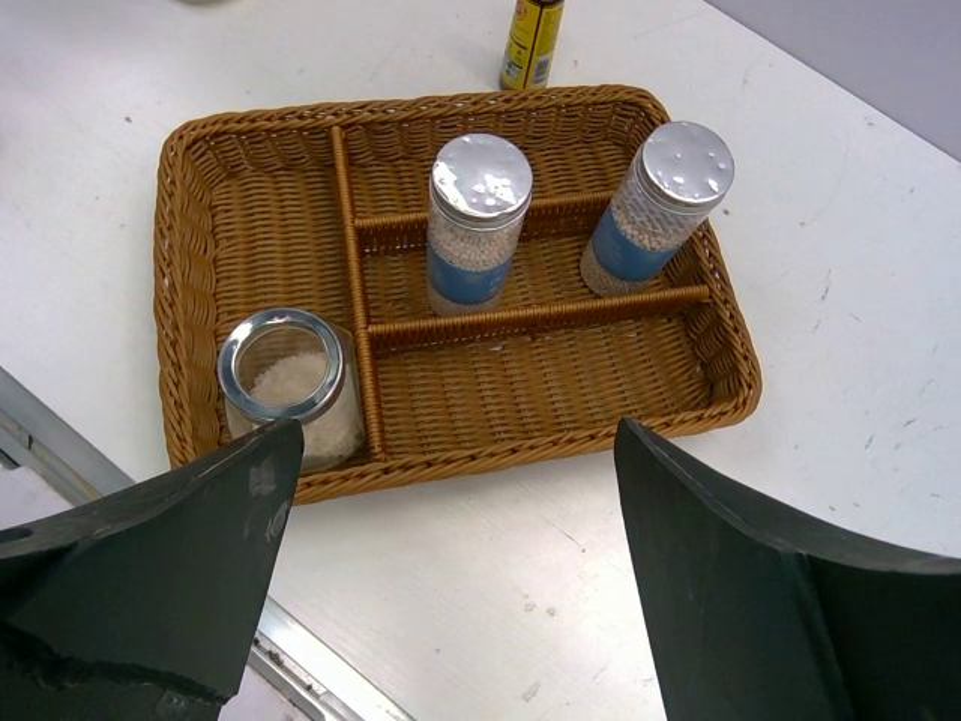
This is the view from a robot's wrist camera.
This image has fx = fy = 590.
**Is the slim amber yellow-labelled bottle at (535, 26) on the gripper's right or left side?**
right

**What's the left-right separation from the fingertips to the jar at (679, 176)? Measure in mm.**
right: 121

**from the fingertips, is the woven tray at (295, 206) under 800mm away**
yes

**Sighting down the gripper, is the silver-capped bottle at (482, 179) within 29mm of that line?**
no

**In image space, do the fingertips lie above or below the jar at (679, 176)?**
below

